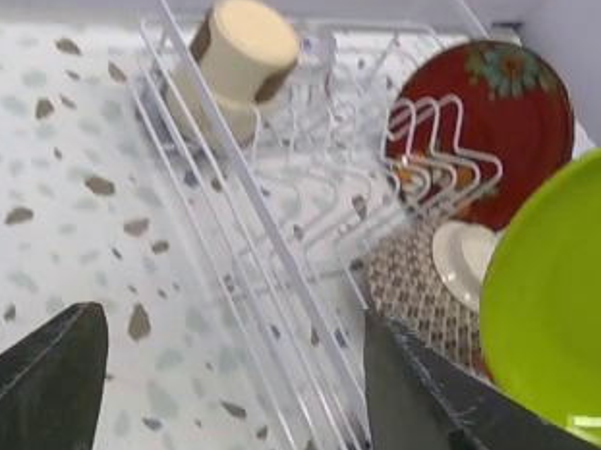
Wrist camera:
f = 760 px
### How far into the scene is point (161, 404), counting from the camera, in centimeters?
44.2cm.

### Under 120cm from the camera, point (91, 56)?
Yes.

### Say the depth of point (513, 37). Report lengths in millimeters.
964mm.

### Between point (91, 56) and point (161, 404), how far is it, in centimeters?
27.6cm.

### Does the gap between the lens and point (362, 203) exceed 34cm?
Yes.

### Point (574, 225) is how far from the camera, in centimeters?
30.7cm.

